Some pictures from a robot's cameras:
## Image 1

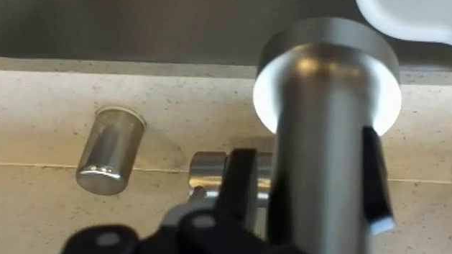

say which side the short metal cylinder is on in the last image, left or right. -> left
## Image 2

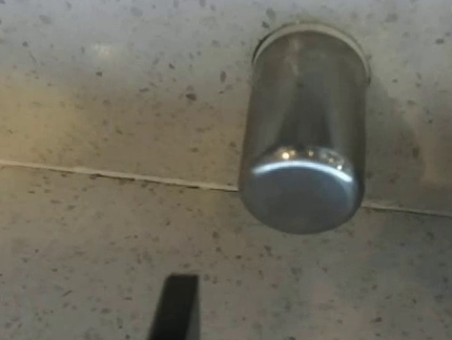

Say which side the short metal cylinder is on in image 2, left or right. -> right
